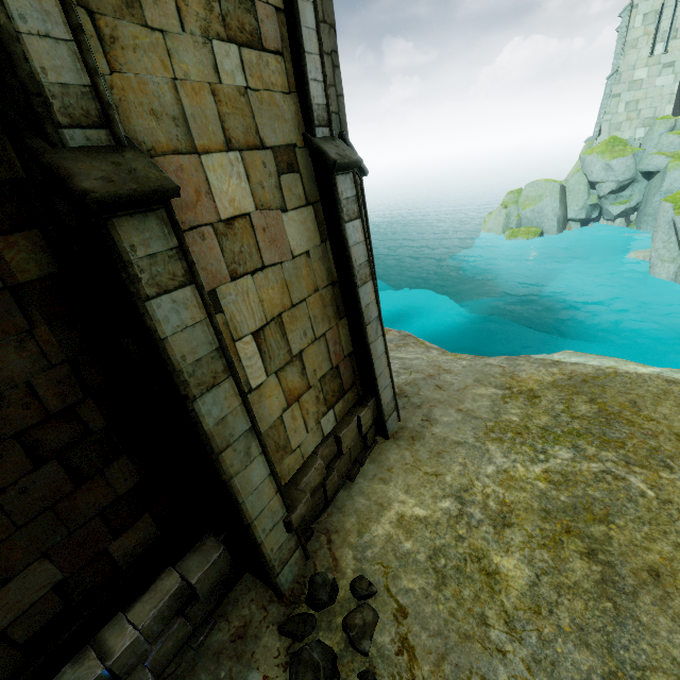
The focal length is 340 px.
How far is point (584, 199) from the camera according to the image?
37.6 metres

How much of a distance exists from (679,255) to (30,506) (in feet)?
109

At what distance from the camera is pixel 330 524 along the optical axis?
620 cm

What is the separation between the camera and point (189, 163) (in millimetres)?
3953

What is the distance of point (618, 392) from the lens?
8.32 metres

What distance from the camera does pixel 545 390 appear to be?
9039 mm

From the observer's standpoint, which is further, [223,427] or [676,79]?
[676,79]

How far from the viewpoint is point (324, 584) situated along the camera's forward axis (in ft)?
16.3

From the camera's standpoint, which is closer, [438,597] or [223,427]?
[223,427]

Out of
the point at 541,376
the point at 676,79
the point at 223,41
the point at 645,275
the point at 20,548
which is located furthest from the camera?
the point at 676,79

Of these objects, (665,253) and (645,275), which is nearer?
(665,253)

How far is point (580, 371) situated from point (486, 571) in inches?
262

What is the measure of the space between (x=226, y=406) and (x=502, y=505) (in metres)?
5.21

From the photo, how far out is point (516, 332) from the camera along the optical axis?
2327 centimetres

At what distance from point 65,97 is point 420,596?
7142 millimetres

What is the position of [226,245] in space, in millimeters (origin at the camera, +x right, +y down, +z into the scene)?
(-1477, -1227, 4438)

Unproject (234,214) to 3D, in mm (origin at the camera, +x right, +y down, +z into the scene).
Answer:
(-1399, -1666, 4500)

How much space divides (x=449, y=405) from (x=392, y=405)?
5.87 feet

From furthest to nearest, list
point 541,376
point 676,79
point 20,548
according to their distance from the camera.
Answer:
1. point 676,79
2. point 541,376
3. point 20,548

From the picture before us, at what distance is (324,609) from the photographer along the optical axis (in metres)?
5.01

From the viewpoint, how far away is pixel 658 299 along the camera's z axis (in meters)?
23.1

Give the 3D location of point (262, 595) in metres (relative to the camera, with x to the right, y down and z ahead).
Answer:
(-1.17, 3.88, 5.16)

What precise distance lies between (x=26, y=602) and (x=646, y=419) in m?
10.9
